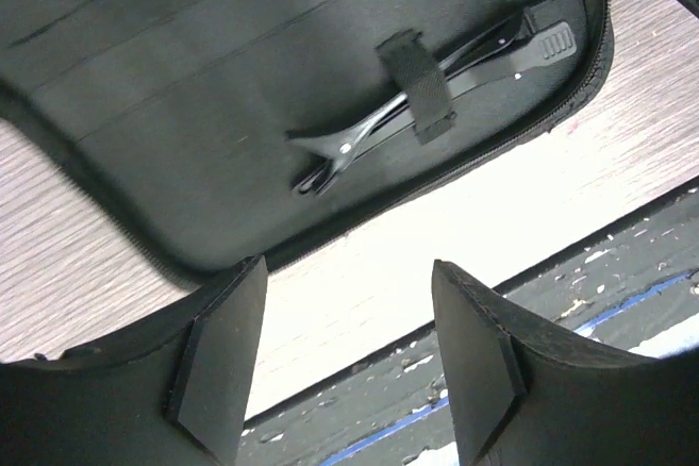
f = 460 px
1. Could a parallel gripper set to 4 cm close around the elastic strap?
yes
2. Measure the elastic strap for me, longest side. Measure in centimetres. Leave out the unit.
4.4
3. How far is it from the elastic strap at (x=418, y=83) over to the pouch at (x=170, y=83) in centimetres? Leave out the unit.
9.3
